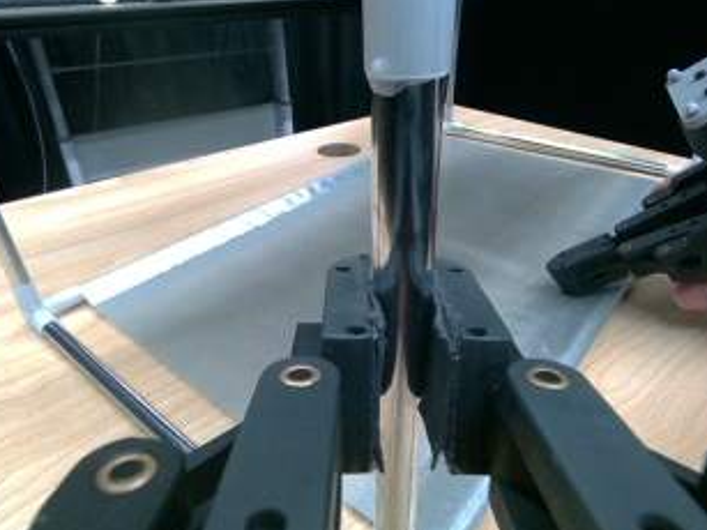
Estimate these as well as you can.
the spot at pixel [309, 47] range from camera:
2.14 m
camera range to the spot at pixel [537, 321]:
0.29 m
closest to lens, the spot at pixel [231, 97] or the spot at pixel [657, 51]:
The spot at pixel [657, 51]
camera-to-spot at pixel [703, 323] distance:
0.29 m
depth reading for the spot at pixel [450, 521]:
0.19 m
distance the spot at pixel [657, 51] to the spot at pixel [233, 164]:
0.93 m
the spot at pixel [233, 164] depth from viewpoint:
0.53 m
